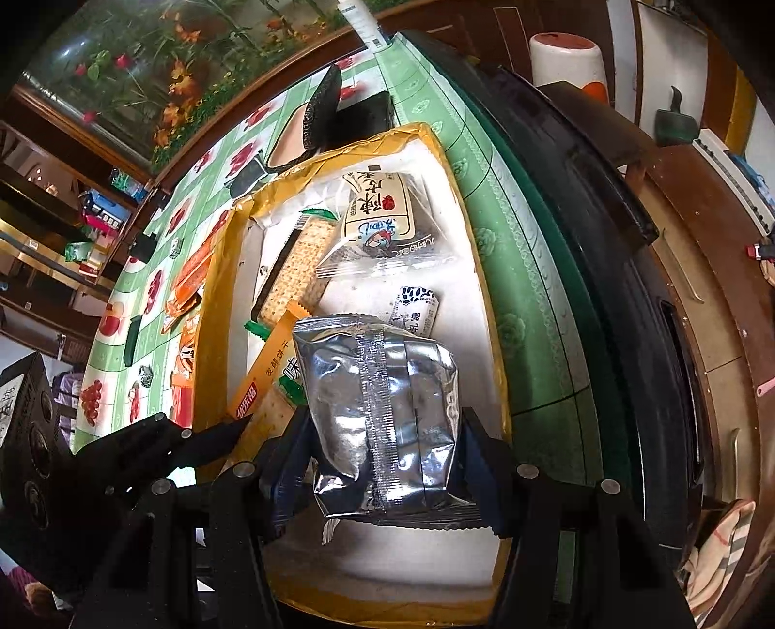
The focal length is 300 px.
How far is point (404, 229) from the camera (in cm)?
15.8
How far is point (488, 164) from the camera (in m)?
0.15
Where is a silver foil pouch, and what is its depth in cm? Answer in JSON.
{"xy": [380, 385], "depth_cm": 10.2}
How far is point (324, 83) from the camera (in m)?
0.23
